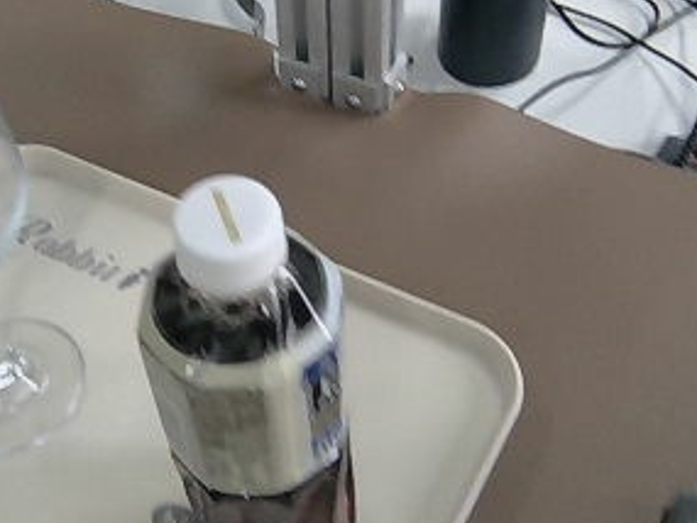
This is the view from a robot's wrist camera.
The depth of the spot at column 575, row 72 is 79.4 cm.
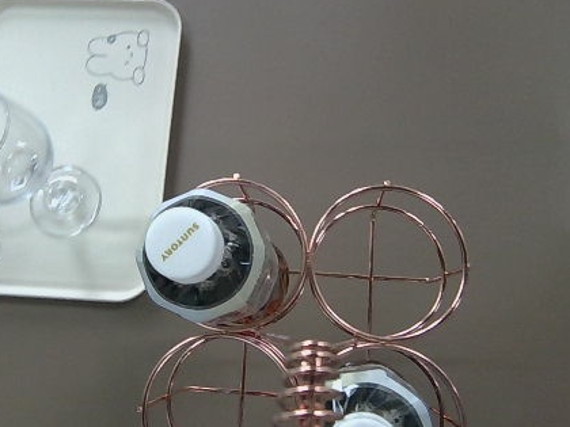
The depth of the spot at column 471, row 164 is 61.1 cm.
